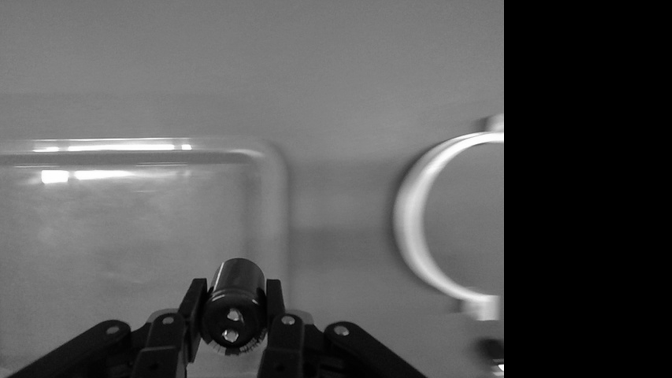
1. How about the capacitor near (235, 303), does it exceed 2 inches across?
no
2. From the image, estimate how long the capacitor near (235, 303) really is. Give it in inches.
1.9 inches
